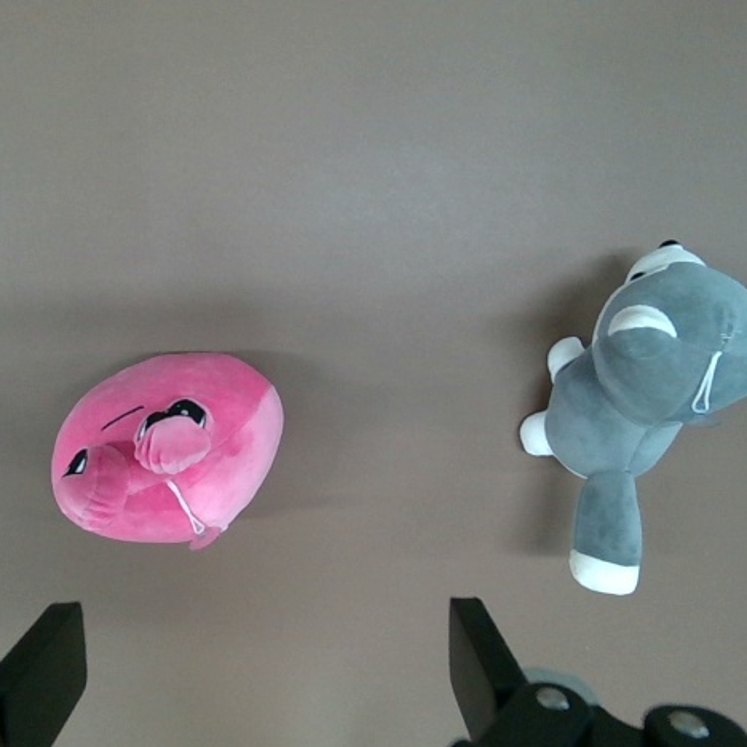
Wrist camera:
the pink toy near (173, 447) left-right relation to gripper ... left
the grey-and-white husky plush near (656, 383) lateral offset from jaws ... 25 centimetres to the right
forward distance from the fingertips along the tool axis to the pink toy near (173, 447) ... 21 centimetres
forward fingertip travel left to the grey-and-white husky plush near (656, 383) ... 26 centimetres
